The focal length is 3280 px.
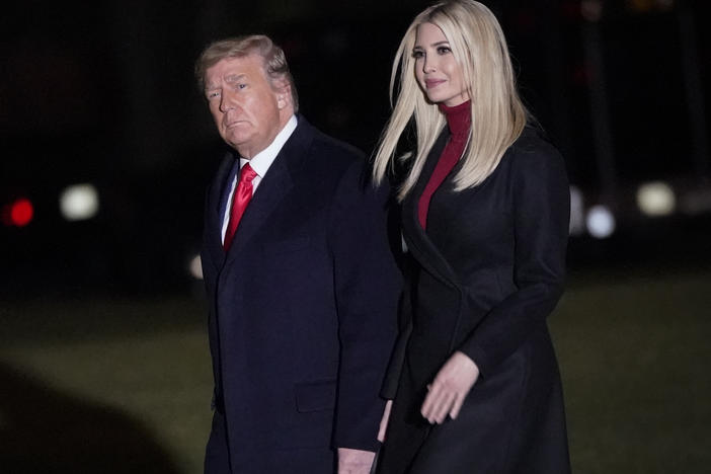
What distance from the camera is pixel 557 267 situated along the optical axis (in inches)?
336

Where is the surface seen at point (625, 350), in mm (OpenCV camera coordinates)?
(1902, 803, 23125)

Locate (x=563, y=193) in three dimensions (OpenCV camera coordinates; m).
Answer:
(0.55, -0.11, 8.59)

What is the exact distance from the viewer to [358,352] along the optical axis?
30.3 ft

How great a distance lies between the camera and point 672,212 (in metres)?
35.4

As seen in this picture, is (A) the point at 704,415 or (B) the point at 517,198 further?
(A) the point at 704,415

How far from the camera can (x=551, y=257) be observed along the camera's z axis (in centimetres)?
851

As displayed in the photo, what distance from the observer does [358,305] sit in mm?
9258

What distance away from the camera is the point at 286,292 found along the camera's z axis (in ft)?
30.7

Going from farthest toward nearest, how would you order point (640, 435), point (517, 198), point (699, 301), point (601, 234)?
point (601, 234) > point (699, 301) > point (640, 435) > point (517, 198)

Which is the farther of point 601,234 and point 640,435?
point 601,234

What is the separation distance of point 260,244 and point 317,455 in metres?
0.64

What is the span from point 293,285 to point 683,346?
45.5 feet

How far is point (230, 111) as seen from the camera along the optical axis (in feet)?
31.3

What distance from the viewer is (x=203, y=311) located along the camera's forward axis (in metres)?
31.2

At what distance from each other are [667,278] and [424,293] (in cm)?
2372

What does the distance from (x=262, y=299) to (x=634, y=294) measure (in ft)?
68.6

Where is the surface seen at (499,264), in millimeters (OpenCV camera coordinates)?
(382, 74, 8680)

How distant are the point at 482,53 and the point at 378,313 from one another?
3.08ft

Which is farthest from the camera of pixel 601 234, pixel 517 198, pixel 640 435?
pixel 601 234

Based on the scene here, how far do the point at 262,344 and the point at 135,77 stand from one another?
34220mm

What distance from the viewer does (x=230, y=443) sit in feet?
31.1

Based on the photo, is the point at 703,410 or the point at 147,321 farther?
the point at 147,321
